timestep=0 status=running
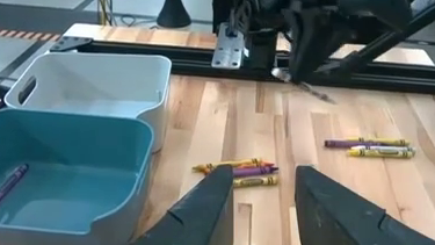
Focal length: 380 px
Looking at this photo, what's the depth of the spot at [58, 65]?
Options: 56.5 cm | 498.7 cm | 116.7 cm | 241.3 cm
56.5 cm
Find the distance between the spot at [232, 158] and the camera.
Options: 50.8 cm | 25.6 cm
50.8 cm
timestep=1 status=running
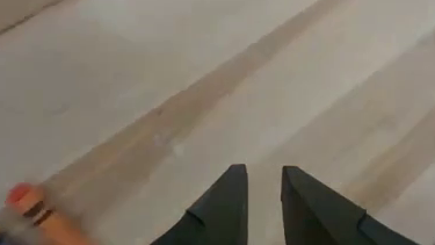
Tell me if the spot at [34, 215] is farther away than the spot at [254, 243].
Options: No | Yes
No
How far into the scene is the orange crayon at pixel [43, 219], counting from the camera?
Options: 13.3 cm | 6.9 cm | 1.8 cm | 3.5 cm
13.3 cm
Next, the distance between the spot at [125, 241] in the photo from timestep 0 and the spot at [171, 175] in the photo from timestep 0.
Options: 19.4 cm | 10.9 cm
10.9 cm
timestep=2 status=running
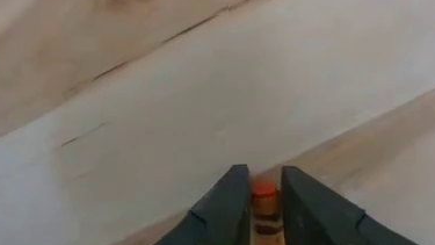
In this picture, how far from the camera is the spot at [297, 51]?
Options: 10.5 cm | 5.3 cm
10.5 cm
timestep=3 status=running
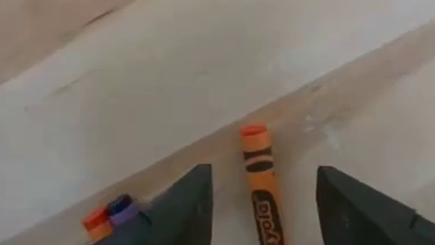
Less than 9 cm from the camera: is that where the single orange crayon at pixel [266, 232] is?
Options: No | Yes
No
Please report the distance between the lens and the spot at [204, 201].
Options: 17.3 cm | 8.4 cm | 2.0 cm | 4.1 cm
8.4 cm
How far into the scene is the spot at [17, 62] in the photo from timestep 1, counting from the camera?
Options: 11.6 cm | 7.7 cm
11.6 cm
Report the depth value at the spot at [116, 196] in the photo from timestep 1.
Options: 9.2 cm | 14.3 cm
14.3 cm
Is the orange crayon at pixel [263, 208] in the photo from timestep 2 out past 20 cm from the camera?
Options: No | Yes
No
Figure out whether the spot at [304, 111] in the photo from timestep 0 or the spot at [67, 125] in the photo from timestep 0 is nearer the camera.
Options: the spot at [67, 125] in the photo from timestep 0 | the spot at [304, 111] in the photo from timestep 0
the spot at [67, 125] in the photo from timestep 0
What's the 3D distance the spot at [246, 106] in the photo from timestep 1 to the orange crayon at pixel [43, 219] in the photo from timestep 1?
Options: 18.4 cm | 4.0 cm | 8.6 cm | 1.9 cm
8.6 cm
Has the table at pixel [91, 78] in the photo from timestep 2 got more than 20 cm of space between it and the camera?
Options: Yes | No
No
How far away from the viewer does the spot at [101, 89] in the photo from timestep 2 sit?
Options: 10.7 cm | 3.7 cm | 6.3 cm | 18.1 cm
10.7 cm
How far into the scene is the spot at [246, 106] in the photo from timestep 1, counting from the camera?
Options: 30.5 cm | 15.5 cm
15.5 cm
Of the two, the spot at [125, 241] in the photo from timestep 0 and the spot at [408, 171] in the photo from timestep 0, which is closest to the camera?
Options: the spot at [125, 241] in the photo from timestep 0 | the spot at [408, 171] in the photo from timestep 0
the spot at [125, 241] in the photo from timestep 0
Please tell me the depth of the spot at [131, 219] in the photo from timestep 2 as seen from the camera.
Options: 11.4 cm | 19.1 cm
11.4 cm
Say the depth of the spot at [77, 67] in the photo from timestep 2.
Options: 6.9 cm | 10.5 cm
10.5 cm
